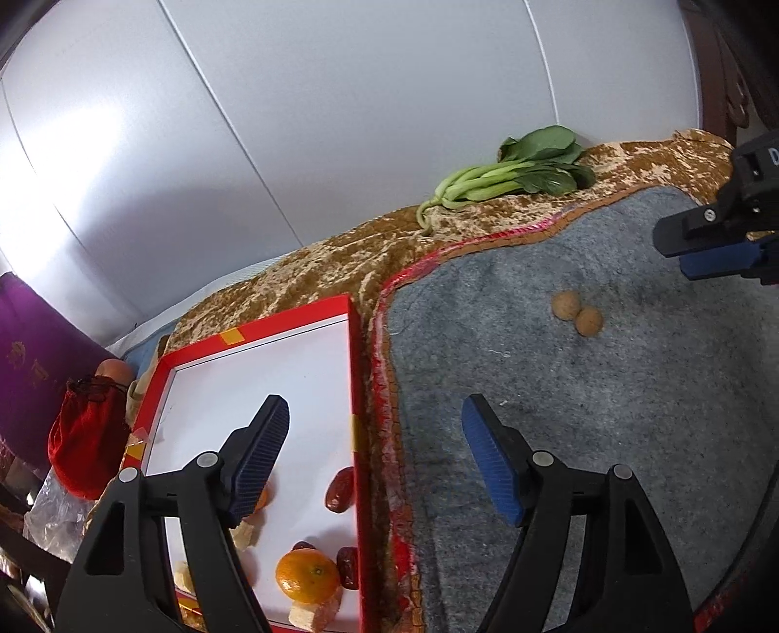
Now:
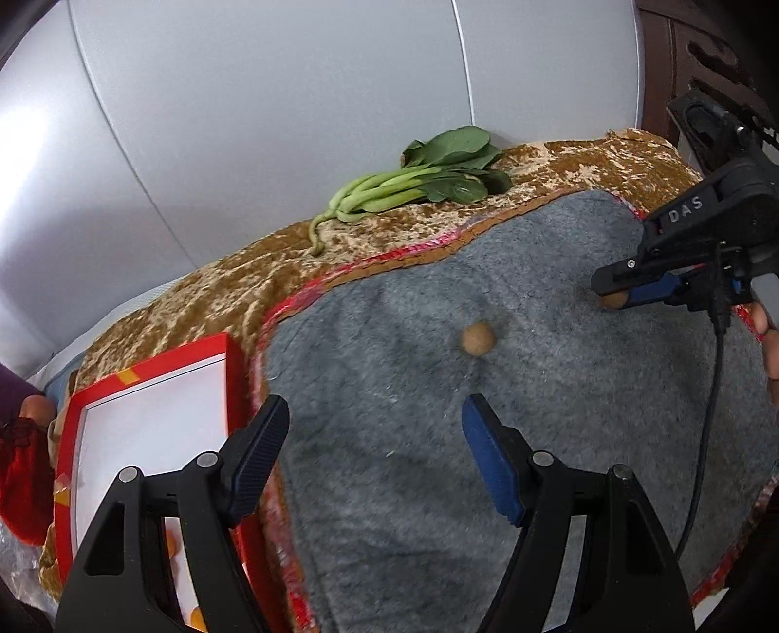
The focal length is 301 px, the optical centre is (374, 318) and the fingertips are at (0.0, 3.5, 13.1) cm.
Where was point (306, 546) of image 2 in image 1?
[419, 489]
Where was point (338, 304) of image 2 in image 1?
[455, 272]
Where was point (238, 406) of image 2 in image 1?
[357, 361]
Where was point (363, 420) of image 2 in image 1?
[478, 374]
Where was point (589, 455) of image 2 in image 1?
[673, 406]
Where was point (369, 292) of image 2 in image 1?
[482, 264]
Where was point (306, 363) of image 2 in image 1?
[428, 321]
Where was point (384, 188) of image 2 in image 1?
[485, 179]
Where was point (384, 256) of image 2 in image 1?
[492, 236]
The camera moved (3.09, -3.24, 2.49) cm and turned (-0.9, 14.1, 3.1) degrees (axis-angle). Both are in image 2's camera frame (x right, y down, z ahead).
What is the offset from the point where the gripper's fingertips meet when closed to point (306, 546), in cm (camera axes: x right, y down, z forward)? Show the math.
Match in image 1: (419, 489)
Lens distortion: too large to triangulate
Estimated depth: about 12.9 cm
Right of the camera: about -3.8 cm
Down from the camera: about 12.7 cm
Offset = (right, down, depth) - fingertips = (-3.8, 12.7, 12.9) - (0.0, 3.5, 13.1) = (-3.8, 9.2, -0.2) cm
Would closing now pinch that exact spot? no
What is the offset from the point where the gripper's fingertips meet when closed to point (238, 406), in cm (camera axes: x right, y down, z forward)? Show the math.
Match in image 1: (357, 361)
Lens distortion: too large to triangulate
Estimated depth: about 18.4 cm
Right of the camera: about -9.3 cm
Down from the camera: about 6.0 cm
Offset = (right, down, depth) - fingertips = (-9.3, 6.0, 18.4) - (0.0, 3.5, 13.1) = (-9.3, 2.5, 5.3) cm
Would closing now pinch that exact spot? no
